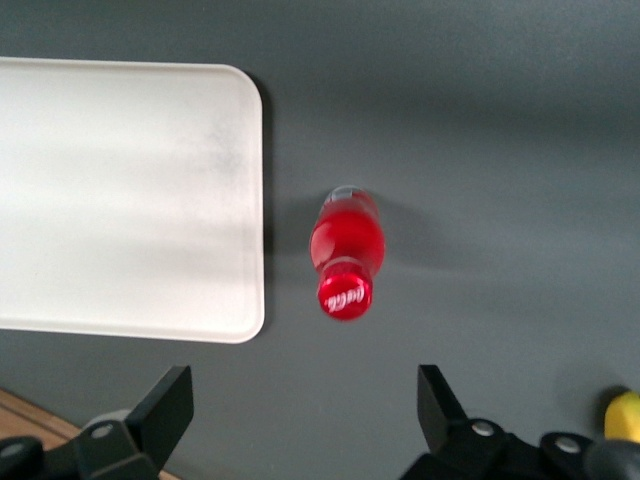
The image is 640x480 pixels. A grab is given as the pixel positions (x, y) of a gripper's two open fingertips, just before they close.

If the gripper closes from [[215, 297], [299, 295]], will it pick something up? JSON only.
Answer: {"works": false, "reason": "misses"}

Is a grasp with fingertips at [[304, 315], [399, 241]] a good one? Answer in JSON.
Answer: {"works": true}

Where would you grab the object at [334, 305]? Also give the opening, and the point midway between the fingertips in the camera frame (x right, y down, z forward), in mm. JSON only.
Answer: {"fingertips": [[300, 274], [389, 272]], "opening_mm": 50, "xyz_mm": [11, 19, 218]}

